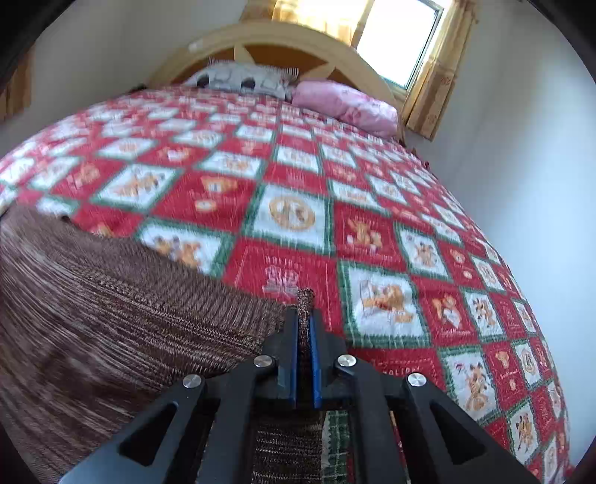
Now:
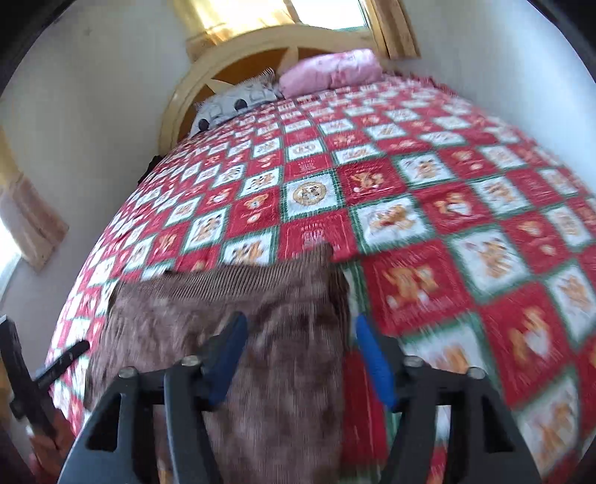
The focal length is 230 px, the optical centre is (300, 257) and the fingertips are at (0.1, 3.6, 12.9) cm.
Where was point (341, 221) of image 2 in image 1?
[325, 274]
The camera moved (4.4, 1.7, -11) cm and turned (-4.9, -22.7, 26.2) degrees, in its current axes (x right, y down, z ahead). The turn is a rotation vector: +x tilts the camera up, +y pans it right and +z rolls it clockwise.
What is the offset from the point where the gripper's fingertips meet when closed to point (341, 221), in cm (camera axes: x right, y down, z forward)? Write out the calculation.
In image 1: (325, 274)
Lens distortion: small
Corrected for the turn = (325, 274) rotated by (4.9, 22.7, -26.2) degrees = (425, 219)
Shift in x = 425 - 341 = 84 px
Pixels from centre = 425 - 300 = 125 px
Depth = (focal length * move right - pixels from centre * move ahead) / shift = (230 * 4.4 - 125 * (-11)) / 84 = (1012 - (-1375)) / 84 = 2387 / 84 = 28.4 cm
Right of the camera = (x - centre x) * depth / focal length = (341 - 300) * 28.4 / 230 = 5.1 cm
Down from the camera = (y - centre y) * depth / focal length = (221 - 257) * 28.4 / 230 = -4.4 cm
Offset = (right, down, depth) - fingertips = (5.1, -4.4, 28.4) - (0.1, 3.6, 12.9) = (5.0, -8.0, 15.5) cm
Between the fingers? no
